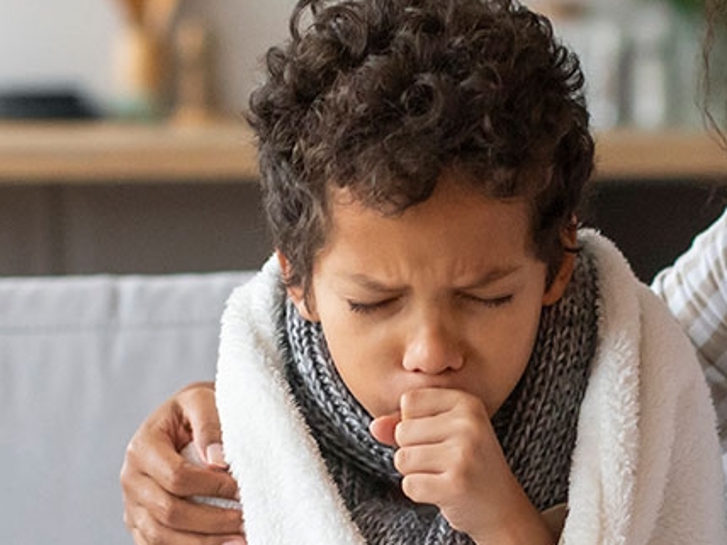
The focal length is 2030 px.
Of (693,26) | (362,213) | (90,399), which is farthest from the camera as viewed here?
(693,26)

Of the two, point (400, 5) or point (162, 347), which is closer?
point (400, 5)

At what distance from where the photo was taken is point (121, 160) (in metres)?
3.48

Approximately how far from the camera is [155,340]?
1.83 meters

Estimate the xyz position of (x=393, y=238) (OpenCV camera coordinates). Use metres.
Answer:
(0.02, -0.02, 1.20)

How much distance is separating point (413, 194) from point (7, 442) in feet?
2.36

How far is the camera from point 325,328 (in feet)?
4.24

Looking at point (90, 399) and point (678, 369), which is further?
point (90, 399)

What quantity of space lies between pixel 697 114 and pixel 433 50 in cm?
278

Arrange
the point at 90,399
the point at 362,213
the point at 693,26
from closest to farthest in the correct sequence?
1. the point at 362,213
2. the point at 90,399
3. the point at 693,26

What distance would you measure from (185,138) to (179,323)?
1.71m

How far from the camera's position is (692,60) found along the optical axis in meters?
4.01

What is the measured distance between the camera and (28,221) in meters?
3.71

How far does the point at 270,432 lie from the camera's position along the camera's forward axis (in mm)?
1337

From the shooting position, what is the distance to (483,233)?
1.21m

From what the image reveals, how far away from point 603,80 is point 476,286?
2836 millimetres

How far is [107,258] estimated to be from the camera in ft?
12.2

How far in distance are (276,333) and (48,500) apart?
0.47 meters

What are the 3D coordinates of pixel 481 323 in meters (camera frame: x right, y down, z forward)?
(0.07, 0.03, 1.24)

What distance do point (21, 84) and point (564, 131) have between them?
3194mm

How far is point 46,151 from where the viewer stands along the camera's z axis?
349 centimetres

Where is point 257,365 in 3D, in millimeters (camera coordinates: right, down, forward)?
(-69, 62, 1359)

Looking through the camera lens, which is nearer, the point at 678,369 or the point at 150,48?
the point at 678,369
